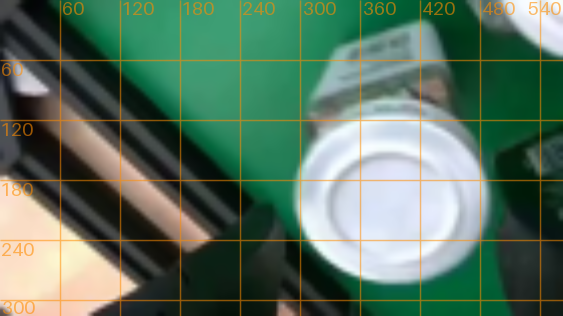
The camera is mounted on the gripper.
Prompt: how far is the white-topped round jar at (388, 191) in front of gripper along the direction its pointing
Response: 2.0 cm

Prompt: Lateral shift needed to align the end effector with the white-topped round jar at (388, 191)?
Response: 0.2 cm right

